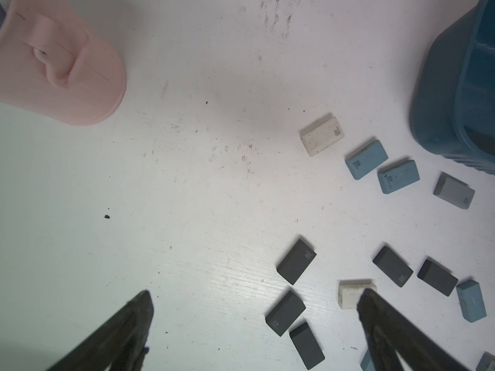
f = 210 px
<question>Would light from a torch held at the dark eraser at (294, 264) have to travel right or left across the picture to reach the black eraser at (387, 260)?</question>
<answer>Right</answer>
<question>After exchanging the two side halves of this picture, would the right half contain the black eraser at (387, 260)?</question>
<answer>No</answer>
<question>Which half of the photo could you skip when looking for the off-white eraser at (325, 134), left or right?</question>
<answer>Left</answer>
